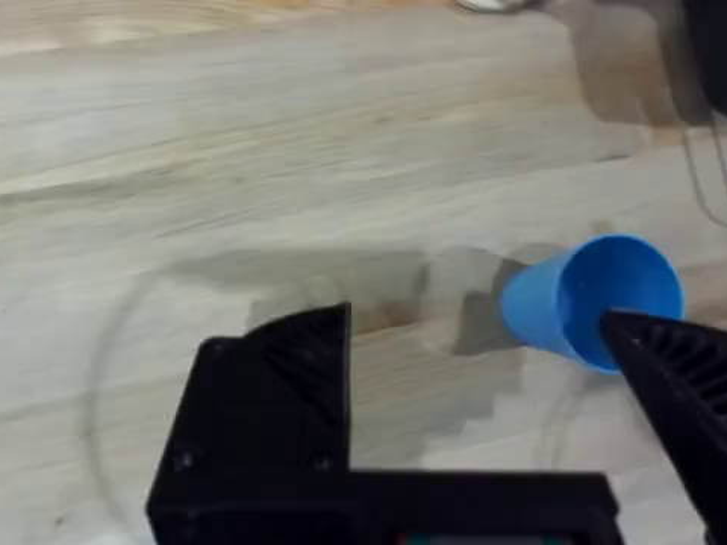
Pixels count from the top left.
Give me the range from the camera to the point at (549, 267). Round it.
33 centimetres
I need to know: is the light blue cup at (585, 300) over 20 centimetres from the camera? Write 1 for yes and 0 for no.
1
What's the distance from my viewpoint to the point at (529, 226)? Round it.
41 centimetres
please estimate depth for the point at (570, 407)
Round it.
40 centimetres
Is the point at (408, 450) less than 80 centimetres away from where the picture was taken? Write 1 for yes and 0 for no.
1
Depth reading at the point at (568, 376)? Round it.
40 centimetres
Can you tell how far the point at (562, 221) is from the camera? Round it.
41 centimetres
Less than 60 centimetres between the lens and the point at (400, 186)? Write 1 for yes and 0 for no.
1
